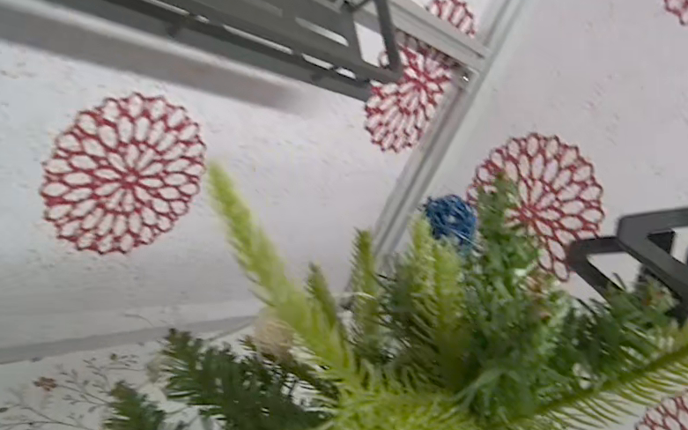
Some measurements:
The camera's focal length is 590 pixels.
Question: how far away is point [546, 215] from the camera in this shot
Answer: 83.8 centimetres

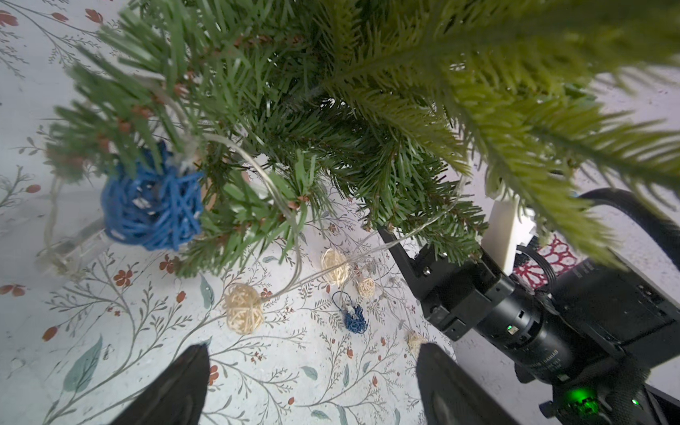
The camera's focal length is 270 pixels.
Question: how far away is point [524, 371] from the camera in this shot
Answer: 24.6 centimetres

